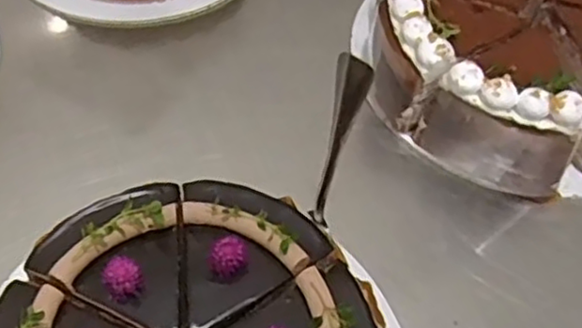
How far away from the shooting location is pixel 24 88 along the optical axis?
0.415 m

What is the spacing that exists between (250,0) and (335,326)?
28.6 cm

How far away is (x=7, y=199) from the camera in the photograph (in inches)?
14.55

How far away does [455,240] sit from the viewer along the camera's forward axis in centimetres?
38.0

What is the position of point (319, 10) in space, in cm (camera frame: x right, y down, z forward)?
(1.9, -11.0, 48.0)

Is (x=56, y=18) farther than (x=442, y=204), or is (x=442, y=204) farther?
(x=56, y=18)

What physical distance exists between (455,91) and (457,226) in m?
0.076

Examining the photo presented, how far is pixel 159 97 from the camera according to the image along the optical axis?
1.384 feet

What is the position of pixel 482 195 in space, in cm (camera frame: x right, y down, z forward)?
(10.8, 1.8, 39.9)

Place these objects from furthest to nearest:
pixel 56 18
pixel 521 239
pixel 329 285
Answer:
pixel 56 18
pixel 521 239
pixel 329 285

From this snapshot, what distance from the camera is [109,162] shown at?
1.280 feet

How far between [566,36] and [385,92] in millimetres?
106

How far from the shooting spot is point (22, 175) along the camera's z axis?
1.242ft

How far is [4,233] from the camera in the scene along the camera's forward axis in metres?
0.360

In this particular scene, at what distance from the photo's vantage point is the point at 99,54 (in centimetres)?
44.0

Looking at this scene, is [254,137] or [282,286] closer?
[282,286]

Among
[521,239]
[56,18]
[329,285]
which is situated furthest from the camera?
[56,18]

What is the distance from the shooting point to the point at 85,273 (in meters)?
0.292

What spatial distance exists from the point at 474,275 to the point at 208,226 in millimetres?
150

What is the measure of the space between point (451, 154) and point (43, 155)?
0.780 ft

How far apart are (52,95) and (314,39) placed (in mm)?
177

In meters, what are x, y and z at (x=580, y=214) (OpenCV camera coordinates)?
(0.160, 0.028, 0.393)

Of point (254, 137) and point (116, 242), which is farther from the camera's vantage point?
point (254, 137)
